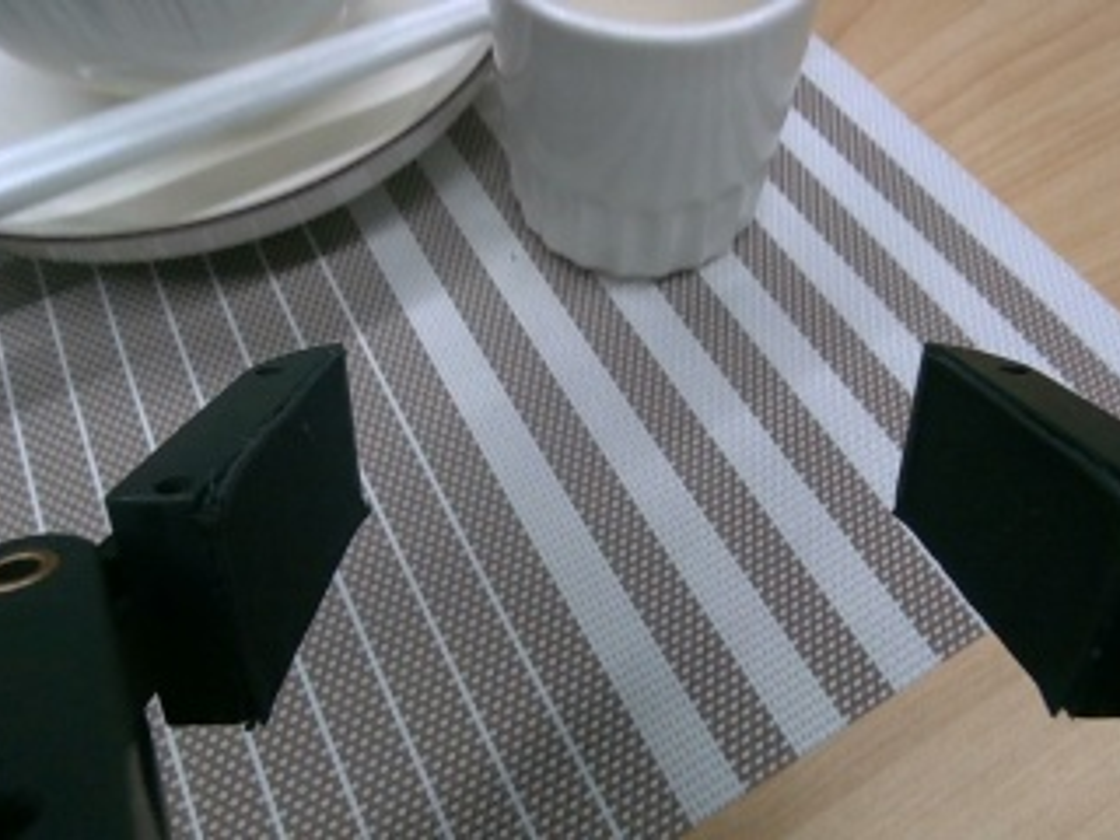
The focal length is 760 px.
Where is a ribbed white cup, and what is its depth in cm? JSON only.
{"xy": [649, 120], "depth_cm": 14.2}
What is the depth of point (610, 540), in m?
0.156
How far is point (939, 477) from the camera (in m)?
0.099
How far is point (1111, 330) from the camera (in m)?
0.180
